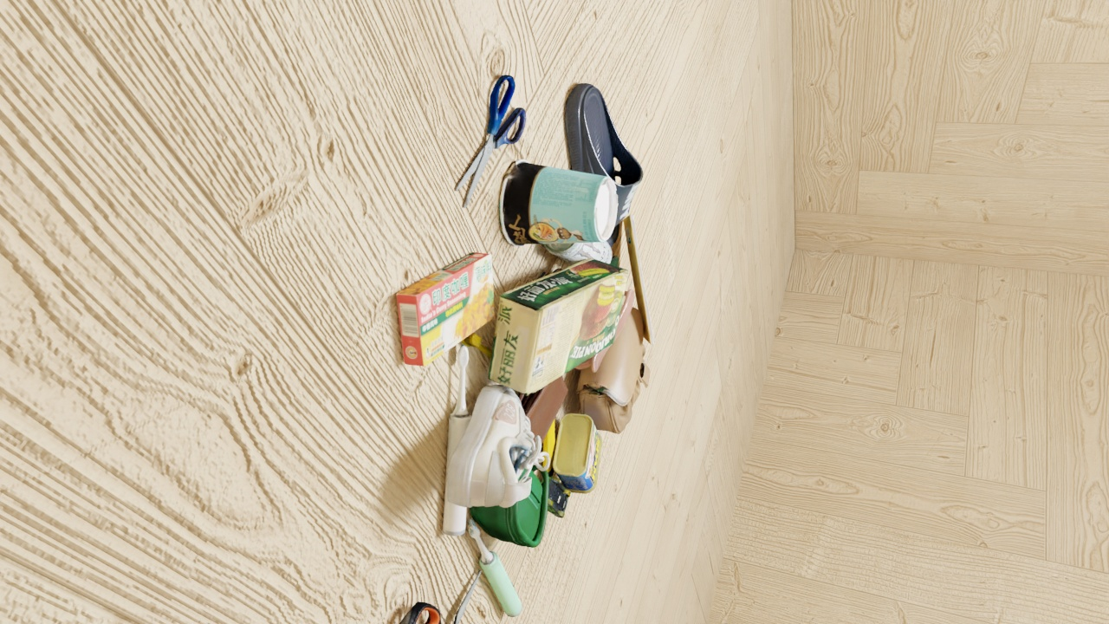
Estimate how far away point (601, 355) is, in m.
1.164
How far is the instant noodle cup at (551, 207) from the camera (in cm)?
97.4
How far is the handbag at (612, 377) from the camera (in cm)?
127.5
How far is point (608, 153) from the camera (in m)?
1.125
